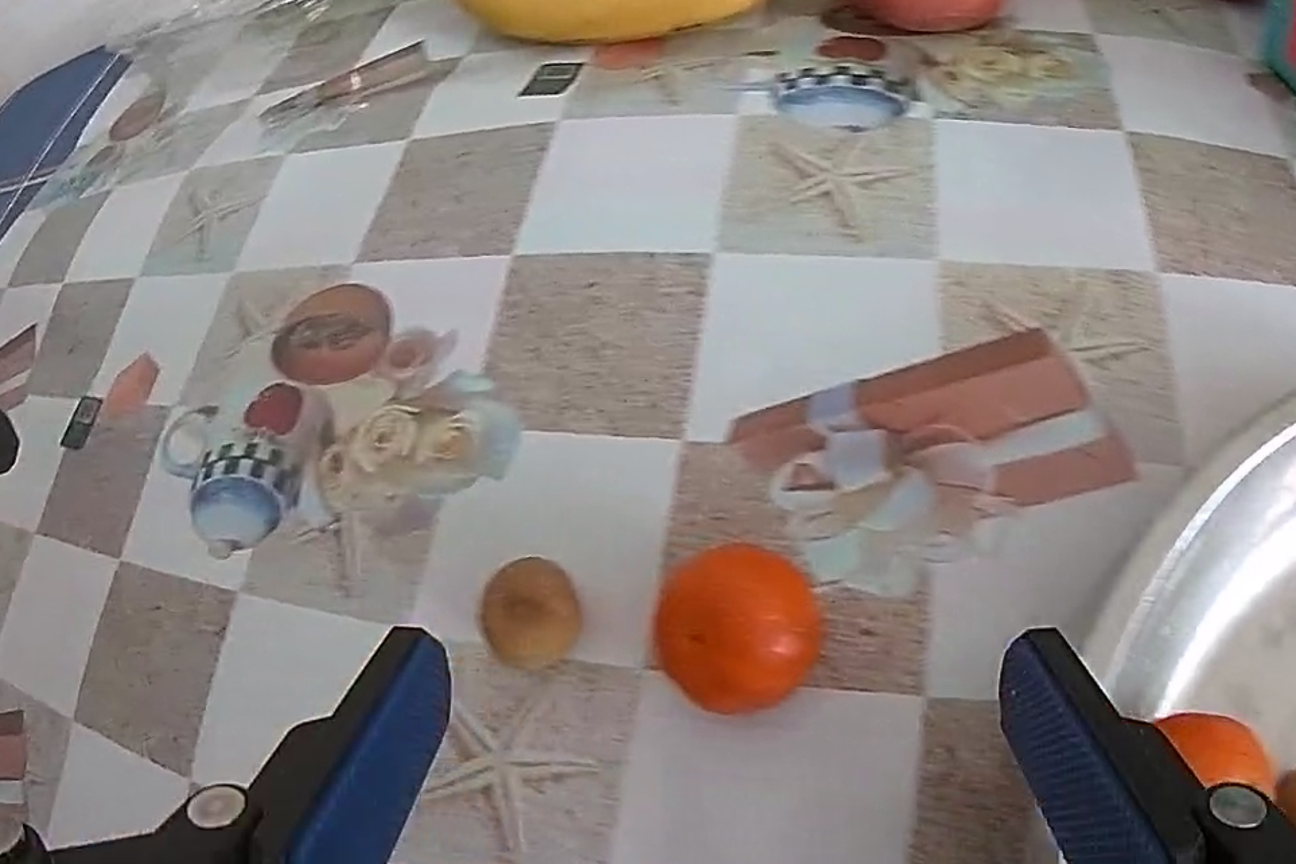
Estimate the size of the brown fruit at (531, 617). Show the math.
Real span ≈ 2.5 cm
Edge pixels: (505, 565), (554, 662)
Apparent span = sqrt((554 - 505)^2 + (662 - 565)^2) = 109 px
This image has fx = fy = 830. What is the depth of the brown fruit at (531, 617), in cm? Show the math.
Depth = focal length * real span / apparent span = 830 * 2.5 / 109 = 19.0 cm
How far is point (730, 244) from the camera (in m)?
0.25
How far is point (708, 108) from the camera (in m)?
0.28
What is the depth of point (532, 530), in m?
0.21
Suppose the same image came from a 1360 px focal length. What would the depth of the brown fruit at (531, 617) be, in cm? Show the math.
Depth = focal length * real span / apparent span = 1360 * 2.5 / 109 = 31.2 cm
